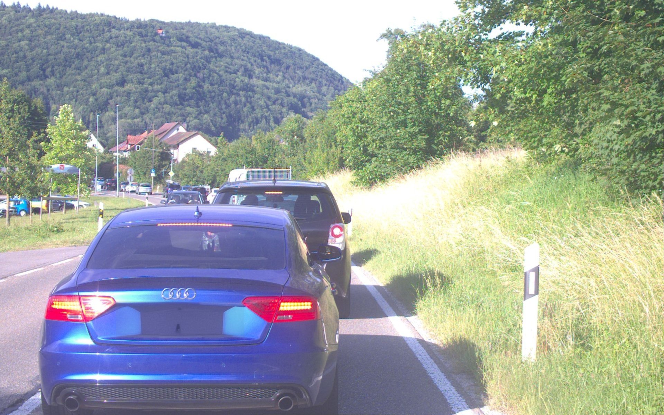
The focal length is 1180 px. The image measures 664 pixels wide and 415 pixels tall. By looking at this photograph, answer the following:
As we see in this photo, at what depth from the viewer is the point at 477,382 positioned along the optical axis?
9550 mm

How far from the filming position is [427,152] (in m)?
57.6

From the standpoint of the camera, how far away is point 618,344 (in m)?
9.47

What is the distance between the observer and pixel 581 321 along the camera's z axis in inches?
406

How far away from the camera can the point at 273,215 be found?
7238 mm

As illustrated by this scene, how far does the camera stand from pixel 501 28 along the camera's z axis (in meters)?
27.8

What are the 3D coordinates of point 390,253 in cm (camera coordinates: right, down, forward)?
(129, 105, 2509)

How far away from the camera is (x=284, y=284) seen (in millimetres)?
6710

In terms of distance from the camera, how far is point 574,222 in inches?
853

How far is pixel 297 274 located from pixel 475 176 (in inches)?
1491

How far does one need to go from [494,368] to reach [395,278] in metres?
9.97

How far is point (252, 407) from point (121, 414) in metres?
0.74

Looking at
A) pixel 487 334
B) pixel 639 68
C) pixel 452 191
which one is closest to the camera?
pixel 487 334

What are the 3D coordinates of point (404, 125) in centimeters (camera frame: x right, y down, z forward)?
(361, -374, 5715)

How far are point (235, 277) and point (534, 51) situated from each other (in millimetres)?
21756

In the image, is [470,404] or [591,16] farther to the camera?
[591,16]

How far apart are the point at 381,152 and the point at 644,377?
187ft

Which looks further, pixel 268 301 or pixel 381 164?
pixel 381 164

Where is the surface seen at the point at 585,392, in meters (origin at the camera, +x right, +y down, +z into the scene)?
(1.75, 1.29, 8.11)

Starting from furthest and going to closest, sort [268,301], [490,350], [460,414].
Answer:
[490,350]
[460,414]
[268,301]

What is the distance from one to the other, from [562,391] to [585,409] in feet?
1.83

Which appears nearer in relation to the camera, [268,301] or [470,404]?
[268,301]

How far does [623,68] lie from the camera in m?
20.4
